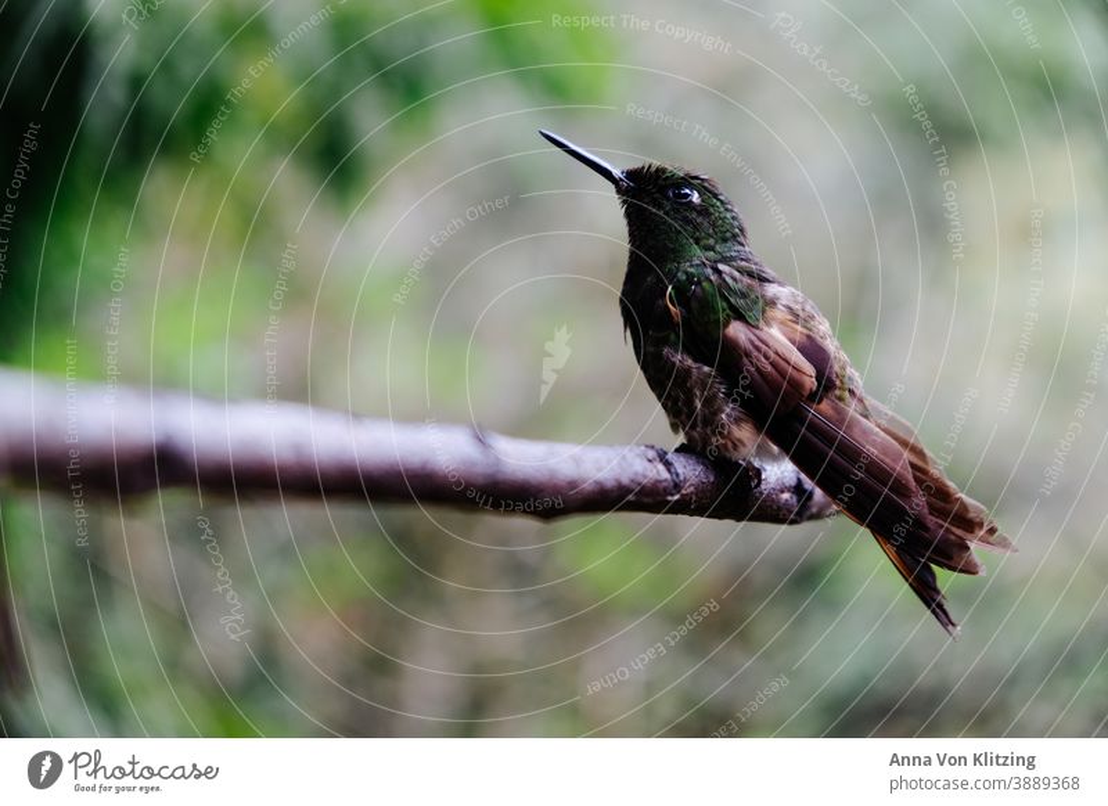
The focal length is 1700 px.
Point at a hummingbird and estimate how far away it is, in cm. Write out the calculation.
Position in the image: (776, 378)
Endpoints: (551, 133), (954, 632)
Apparent span = sqrt((954 - 551)**2 + (632 - 133)**2) = 641 px
Real span ~ 11.5 cm
Distance = focal length * real span / apparent span = 1700 * 11.5 / 641 = 30.5 cm
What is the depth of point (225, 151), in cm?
35.7
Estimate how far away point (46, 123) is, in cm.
32.2
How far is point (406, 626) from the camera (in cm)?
44.5
